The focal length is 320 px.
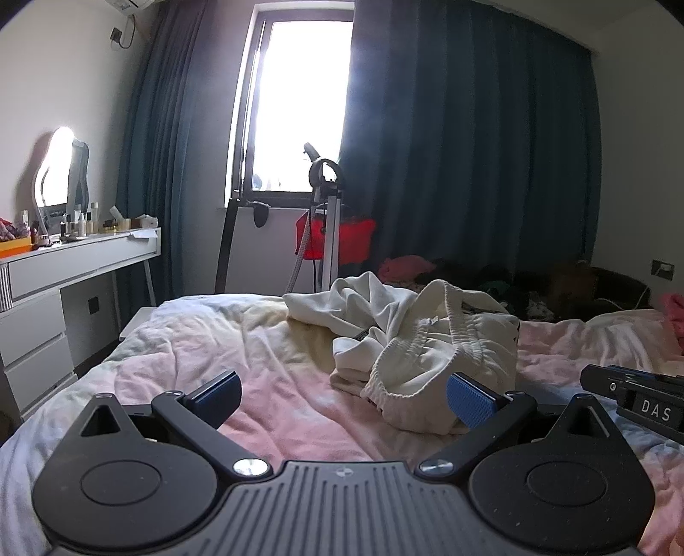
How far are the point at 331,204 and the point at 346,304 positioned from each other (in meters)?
0.666

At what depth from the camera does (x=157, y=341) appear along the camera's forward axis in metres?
0.471

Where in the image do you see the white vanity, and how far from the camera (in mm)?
[80,261], 956 mm

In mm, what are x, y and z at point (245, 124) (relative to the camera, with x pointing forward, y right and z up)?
(1653, -586, 1045)

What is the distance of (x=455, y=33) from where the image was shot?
4.325ft

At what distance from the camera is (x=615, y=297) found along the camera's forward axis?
1290mm

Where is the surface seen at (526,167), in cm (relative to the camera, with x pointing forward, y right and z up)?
(153.3, 106.3, 76.4)

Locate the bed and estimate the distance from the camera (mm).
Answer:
(265, 354), 501 mm

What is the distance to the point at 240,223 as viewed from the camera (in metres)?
1.723

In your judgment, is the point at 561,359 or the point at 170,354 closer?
the point at 170,354

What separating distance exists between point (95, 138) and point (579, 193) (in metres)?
2.969

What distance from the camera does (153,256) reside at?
1.515 meters

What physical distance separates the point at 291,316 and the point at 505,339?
386mm

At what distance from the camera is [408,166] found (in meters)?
1.566

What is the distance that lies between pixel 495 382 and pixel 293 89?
6.216 ft

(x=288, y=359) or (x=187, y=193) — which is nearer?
(x=288, y=359)

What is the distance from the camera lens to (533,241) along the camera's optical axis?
5.456 ft

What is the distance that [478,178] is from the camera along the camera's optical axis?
5.178 feet

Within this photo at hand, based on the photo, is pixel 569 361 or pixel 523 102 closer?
pixel 569 361
